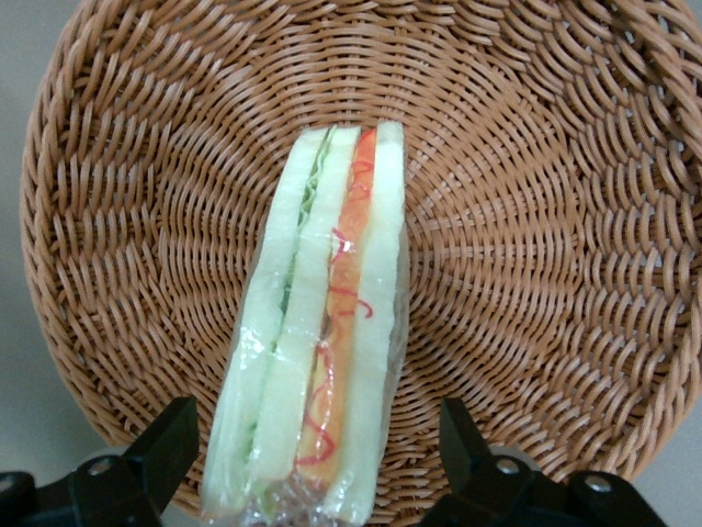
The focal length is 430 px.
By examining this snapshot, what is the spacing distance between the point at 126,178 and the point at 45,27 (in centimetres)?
9.8

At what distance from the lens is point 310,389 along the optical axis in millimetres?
123

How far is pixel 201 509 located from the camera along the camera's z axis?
114 mm

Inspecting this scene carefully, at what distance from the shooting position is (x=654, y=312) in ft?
0.57

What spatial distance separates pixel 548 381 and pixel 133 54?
24.4 centimetres

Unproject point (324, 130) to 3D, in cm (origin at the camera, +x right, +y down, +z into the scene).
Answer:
(-1.3, -6.0, 18.3)

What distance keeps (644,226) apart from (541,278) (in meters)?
0.05

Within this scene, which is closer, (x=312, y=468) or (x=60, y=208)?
(x=312, y=468)

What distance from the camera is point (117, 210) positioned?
212mm

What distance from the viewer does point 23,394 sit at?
0.28 m

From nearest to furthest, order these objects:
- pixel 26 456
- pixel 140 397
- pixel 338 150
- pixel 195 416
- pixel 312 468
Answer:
pixel 312 468, pixel 195 416, pixel 338 150, pixel 140 397, pixel 26 456

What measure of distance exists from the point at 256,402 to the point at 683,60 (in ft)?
0.58

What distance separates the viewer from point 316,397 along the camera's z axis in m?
0.12

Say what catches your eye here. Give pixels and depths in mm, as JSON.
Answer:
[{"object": "sandwich", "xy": [319, 328], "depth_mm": 132}, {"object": "reddish-brown wicker basket", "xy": [548, 254], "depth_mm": 199}]

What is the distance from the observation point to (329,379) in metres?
0.12

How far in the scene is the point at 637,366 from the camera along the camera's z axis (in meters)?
0.17

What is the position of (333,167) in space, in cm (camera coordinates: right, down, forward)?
(-0.8, -4.0, 16.6)

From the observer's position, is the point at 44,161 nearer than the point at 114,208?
Yes
